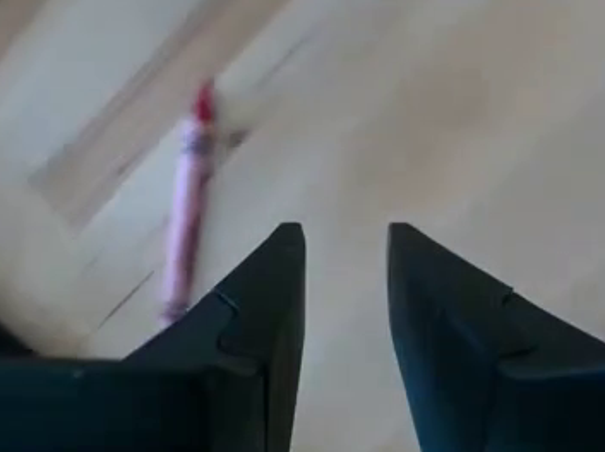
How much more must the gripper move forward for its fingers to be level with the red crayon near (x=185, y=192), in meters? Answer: 0.078 meters
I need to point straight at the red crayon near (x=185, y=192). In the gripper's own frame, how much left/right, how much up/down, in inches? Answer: Left by 1.9 inches; down by 0.8 inches
